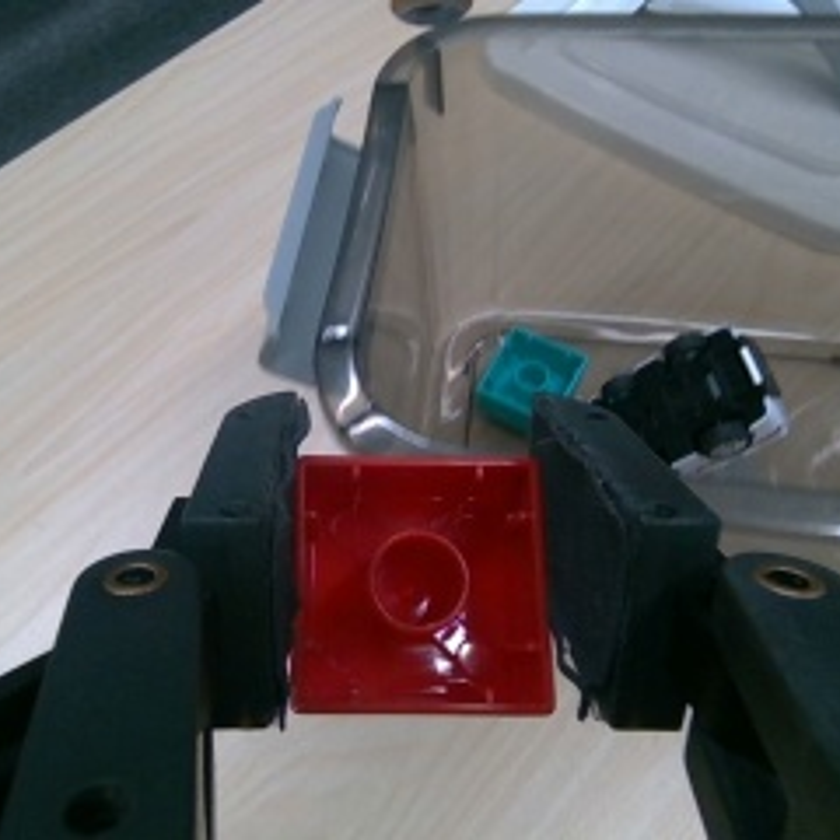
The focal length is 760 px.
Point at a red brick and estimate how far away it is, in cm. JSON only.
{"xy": [414, 582], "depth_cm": 9.5}
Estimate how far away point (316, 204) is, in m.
0.211
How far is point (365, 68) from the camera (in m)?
0.434
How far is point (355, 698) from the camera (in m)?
0.090
